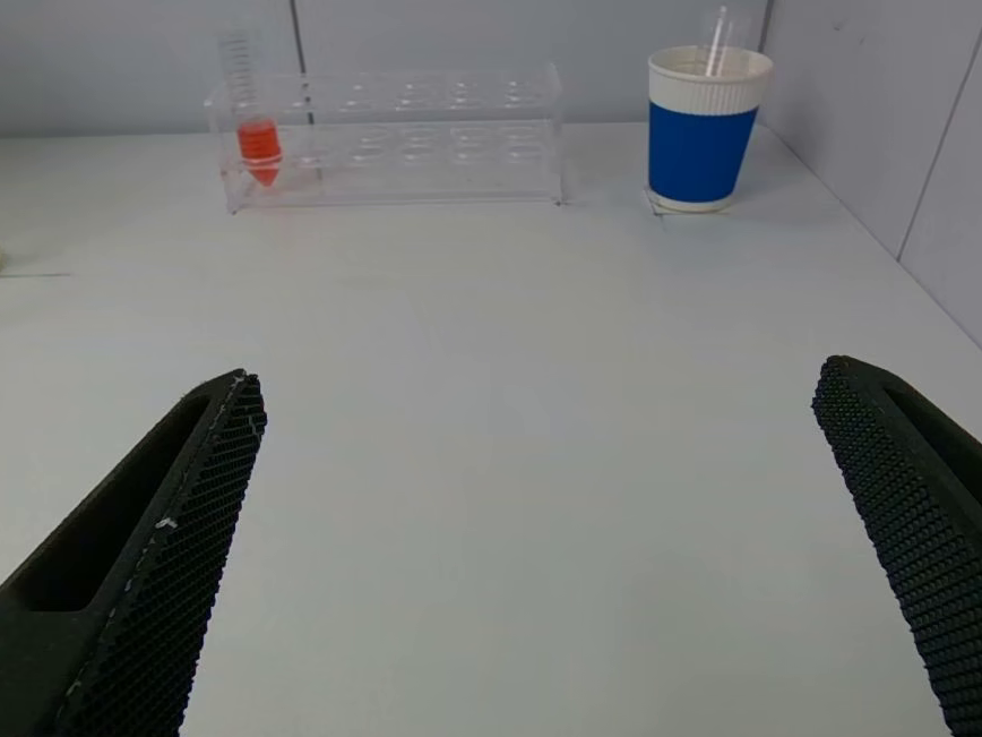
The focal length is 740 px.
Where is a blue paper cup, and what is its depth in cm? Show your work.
Location: (700, 105)
Endpoints: (709, 211), (711, 76)
Size in the image = sqrt((711 - 709)**2 + (211 - 76)**2) = 135 px
True size ~ 8.8 cm
Depth = focal length * true size / size in the image = 740 * 8.8 / 135 = 48.2 cm
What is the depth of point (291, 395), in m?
0.35
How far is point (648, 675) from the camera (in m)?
0.24
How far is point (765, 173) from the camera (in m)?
0.56
